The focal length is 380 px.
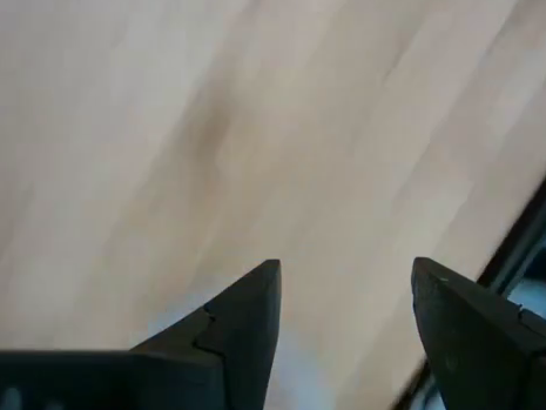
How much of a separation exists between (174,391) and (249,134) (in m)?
0.195

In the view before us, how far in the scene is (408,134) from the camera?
251 millimetres

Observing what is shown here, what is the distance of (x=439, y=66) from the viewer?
0.245m

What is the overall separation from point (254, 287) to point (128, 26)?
7.27 inches

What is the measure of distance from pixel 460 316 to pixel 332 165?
0.181 meters

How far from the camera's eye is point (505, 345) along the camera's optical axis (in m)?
0.058

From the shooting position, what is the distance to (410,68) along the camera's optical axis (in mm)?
242

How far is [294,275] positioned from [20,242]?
6.37 inches

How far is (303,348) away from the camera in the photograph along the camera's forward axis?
268mm

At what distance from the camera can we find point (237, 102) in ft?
0.749

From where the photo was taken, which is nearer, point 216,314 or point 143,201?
point 216,314

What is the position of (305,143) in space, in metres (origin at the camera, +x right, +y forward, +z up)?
(0.021, 0.240, 0.039)

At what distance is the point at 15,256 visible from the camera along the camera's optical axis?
224 mm

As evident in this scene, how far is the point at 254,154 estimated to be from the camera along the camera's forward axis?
236mm

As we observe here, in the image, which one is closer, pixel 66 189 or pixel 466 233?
pixel 66 189

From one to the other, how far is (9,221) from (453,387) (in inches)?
9.22

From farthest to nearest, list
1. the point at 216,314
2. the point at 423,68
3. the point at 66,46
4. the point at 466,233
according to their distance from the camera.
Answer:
1. the point at 466,233
2. the point at 423,68
3. the point at 66,46
4. the point at 216,314

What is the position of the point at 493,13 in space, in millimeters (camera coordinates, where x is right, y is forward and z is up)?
(149, 244, 129)

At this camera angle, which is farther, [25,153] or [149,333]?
[149,333]

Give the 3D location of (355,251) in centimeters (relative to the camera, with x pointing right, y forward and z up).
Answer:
(5.8, 26.1, -3.3)

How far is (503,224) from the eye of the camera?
0.912 feet

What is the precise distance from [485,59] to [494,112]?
1.46 inches

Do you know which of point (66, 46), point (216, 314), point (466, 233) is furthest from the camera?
point (466, 233)
